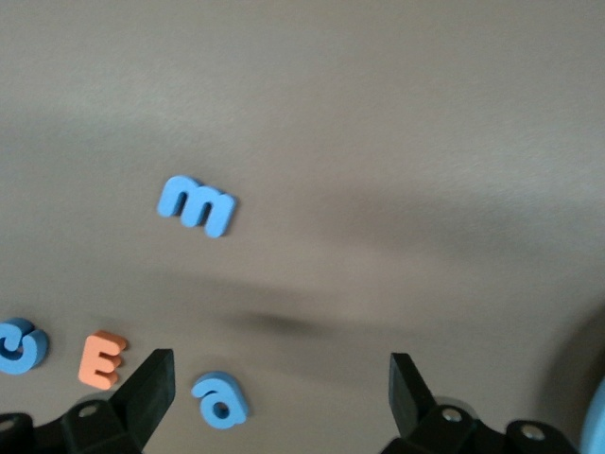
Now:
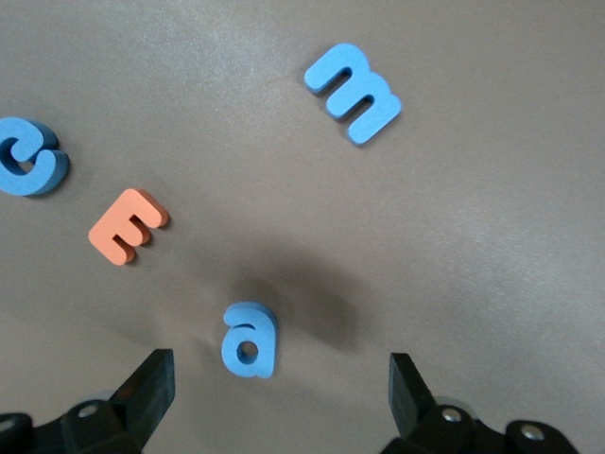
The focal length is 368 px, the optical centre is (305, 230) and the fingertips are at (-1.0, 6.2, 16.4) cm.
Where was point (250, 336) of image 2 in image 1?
[217, 398]
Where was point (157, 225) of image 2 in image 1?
[118, 351]
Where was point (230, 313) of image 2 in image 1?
[195, 388]
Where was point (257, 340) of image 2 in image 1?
[222, 400]
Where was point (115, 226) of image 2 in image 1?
[92, 364]
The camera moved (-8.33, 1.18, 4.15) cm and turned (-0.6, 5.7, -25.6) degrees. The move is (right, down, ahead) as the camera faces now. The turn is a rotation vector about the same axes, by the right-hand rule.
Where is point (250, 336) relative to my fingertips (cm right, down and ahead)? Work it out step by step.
In image 1: (217, 398)
Lens distortion: small
Without the rotation = (217, 398) rotated by (0.6, -5.7, 25.6) degrees = (113, 335)
Shift in x = 113 − 250 = -137 px
Pixels from centre = 113 − 305 = -192 px
Depth = (focal length × move right − pixels from centre × move ahead) ÷ shift = (368 × (-8.33) − (-192) × 4.15) ÷ (-137) = (-3065.44 − (-796.8)) ÷ (-137) = -2268.64 ÷ (-137) = 16.6 cm
Right of the camera = (x − centre x) × depth ÷ focal length = (250 − 305) × 16.6 ÷ 368 = -2.5 cm
Down from the camera = (y − centre y) × depth ÷ focal length = (336 − 230) × 16.6 ÷ 368 = 4.8 cm
From the fingertips = (right, down, depth) − fingertips = (-2.5, 4.8, 16.6) − (-1.0, 6.2, 16.4) = (-1.5, -1.4, 0.2) cm
Between the fingers? maybe
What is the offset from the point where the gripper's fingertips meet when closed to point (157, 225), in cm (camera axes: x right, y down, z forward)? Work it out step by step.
In image 1: (118, 351)
Lens distortion: small
Without the rotation = (118, 351) rotated by (0.6, -5.7, 25.6) degrees = (35, 248)
Shift in x = 35 − 157 = -122 px
Pixels from centre = 35 − 305 = -270 px
Depth = (focal length × move right − pixels from centre × move ahead) ÷ shift = (368 × (-8.33) − (-270) × 4.15) ÷ (-122) = (-3065.44 − (-1120.5)) ÷ (-122) = -1944.94 ÷ (-122) = 15.9 cm
Right of the camera = (x − centre x) × depth ÷ focal length = (157 − 305) × 15.9 ÷ 368 = -6.4 cm
Down from the camera = (y − centre y) × depth ÷ focal length = (225 − 230) × 15.9 ÷ 368 = -0.2 cm
From the fingertips = (right, down, depth) − fingertips = (-6.4, -0.2, 15.9) − (-1.0, 6.2, 16.4) = (-5.4, -6.4, -0.5) cm
Between the fingers? no
